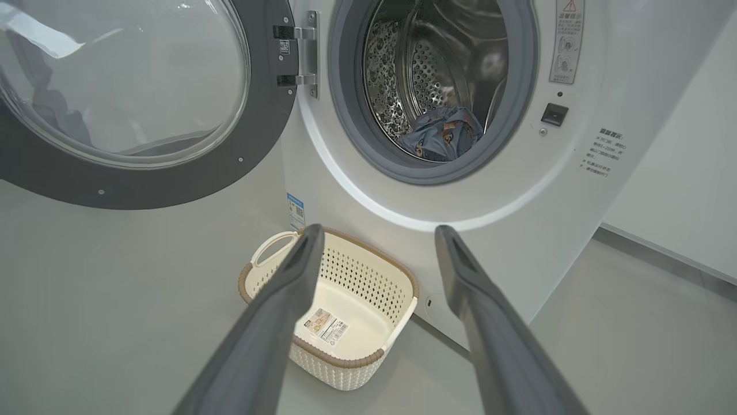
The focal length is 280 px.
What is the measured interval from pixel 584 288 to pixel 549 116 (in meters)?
0.662

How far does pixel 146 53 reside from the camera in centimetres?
33.4

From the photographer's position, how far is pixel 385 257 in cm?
56.7

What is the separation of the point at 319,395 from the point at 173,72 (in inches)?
21.43

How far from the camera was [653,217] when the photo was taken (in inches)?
31.36

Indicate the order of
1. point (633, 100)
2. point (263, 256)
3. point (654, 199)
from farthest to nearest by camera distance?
point (654, 199)
point (263, 256)
point (633, 100)

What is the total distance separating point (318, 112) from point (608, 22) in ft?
1.453

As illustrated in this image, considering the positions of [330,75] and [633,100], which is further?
[330,75]

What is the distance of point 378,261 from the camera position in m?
0.579

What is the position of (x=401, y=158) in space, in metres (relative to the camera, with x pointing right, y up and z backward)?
(0.060, 0.125, -0.508)

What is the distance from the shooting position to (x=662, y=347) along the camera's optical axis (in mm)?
625

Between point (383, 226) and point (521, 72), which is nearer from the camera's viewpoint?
point (521, 72)

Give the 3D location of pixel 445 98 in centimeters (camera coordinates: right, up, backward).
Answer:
(22.5, 37.4, -81.3)

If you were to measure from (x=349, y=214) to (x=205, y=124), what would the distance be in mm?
296

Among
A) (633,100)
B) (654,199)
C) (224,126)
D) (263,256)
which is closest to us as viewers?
(633,100)

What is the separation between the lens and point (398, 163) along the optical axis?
19.20 inches

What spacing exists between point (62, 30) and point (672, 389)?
115.2 centimetres

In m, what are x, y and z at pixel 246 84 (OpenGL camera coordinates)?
(-0.181, 0.214, -0.416)

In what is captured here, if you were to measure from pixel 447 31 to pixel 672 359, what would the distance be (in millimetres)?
977

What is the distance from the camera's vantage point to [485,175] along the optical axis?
40.2 cm

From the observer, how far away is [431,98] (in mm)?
841

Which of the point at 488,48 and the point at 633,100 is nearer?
the point at 633,100

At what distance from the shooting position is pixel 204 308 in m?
0.606
